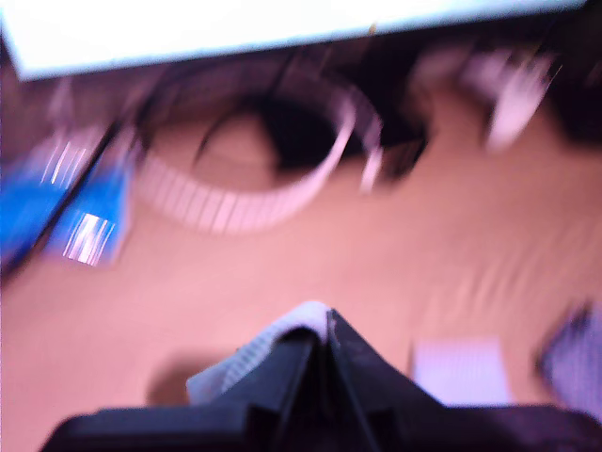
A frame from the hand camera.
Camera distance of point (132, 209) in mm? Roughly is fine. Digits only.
383

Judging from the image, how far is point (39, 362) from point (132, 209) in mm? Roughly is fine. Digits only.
144

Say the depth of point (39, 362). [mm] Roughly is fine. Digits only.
291

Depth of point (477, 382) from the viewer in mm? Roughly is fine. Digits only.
314

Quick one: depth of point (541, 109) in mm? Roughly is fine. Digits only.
533

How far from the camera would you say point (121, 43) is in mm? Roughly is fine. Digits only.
302

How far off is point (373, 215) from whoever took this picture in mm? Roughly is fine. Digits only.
409

